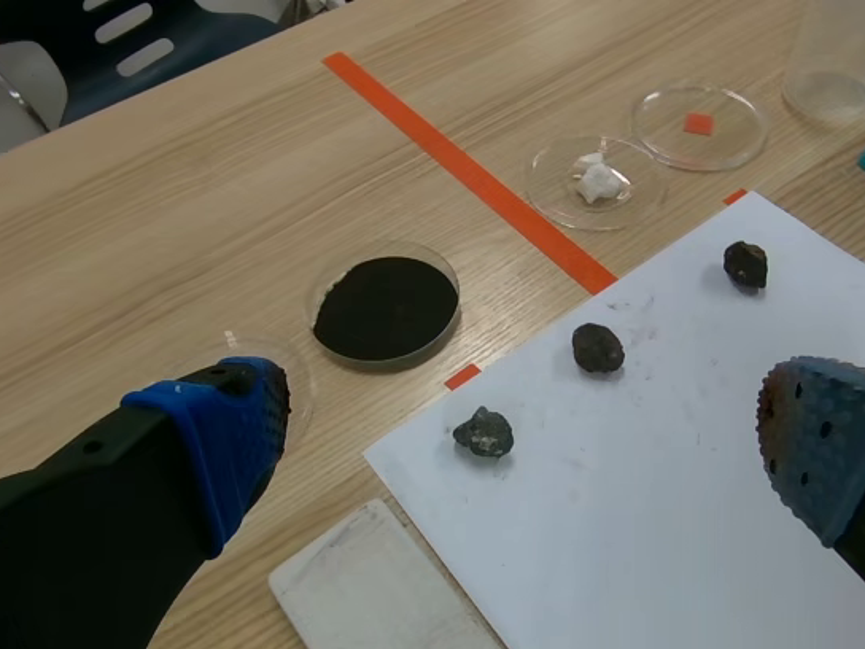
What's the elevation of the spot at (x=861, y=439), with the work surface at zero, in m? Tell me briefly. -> Its height is 0.200 m.
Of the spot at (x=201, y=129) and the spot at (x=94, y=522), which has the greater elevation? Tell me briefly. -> It's the spot at (x=94, y=522).
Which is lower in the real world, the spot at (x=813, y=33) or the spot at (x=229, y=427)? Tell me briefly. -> It's the spot at (x=813, y=33).
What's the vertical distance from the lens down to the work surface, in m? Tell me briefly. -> The camera is at 0.280 m.
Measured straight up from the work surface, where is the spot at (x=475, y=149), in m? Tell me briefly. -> Its height is 0.000 m.
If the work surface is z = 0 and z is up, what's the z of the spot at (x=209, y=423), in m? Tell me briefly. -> Its height is 0.203 m.
